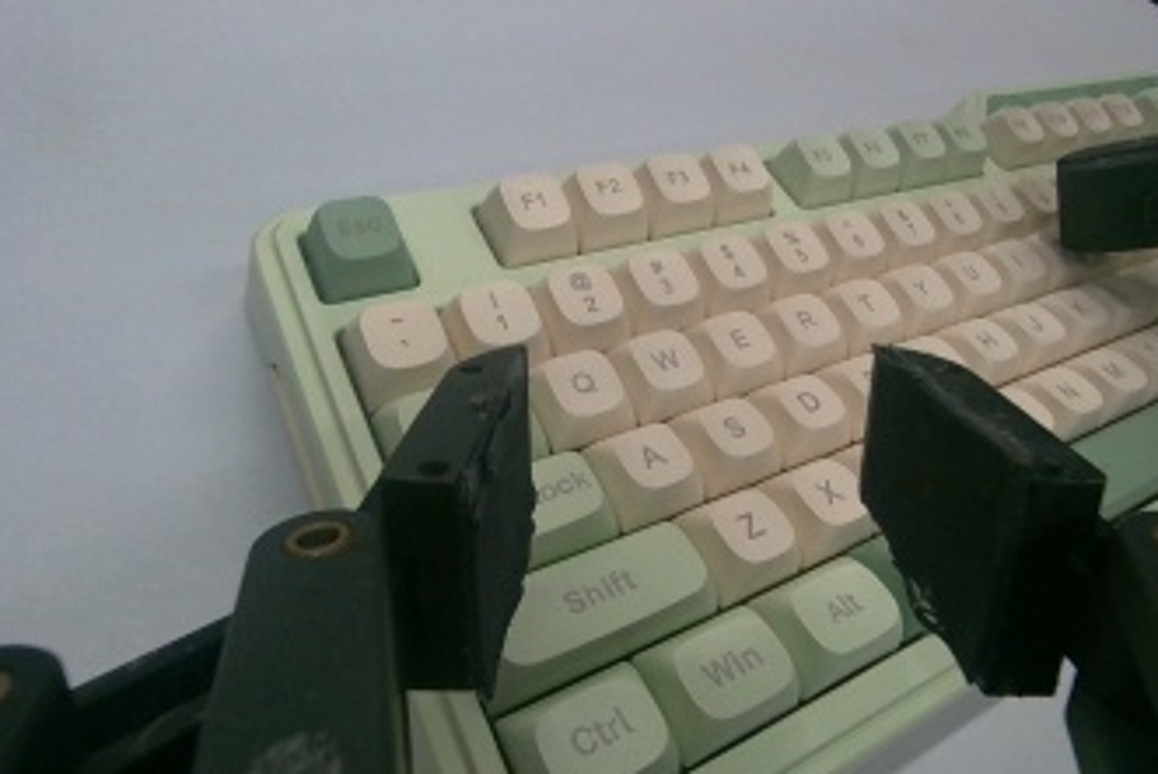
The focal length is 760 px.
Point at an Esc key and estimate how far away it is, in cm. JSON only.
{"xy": [355, 246], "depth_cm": 14.3}
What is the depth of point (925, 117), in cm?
31.5
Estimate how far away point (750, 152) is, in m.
0.192
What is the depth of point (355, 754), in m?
0.048
